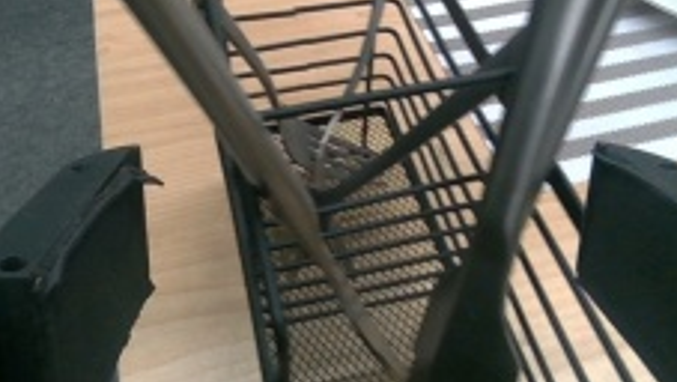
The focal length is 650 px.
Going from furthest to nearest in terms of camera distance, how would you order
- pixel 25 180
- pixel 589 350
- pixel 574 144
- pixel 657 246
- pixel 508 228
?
pixel 25 180
pixel 574 144
pixel 589 350
pixel 508 228
pixel 657 246

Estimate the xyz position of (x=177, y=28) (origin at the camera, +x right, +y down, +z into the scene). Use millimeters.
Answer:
(-22, -23, 87)

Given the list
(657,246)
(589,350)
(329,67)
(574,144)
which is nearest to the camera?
(657,246)

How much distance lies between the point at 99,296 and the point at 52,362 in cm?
1.2

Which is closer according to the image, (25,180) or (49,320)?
(49,320)

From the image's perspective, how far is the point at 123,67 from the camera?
367mm

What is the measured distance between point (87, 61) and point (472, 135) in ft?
3.444

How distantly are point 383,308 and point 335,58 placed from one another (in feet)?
0.514

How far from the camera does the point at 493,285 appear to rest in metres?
0.159

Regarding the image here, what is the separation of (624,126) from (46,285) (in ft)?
1.105

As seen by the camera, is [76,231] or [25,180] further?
[25,180]

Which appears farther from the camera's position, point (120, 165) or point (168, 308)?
point (168, 308)

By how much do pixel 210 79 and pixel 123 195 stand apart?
0.077 feet

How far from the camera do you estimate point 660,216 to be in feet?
0.280

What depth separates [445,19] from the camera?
0.396 m

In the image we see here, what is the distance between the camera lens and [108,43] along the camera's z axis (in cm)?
37.8

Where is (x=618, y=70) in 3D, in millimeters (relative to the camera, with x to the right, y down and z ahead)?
(158, -69, 372)

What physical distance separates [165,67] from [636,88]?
26.5 cm

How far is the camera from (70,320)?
0.070m

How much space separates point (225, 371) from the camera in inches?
10.42

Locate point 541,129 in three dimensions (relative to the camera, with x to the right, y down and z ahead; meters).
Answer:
(0.045, -0.014, 0.149)

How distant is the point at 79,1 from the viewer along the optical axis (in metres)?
1.312

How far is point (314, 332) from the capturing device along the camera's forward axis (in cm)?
27.5
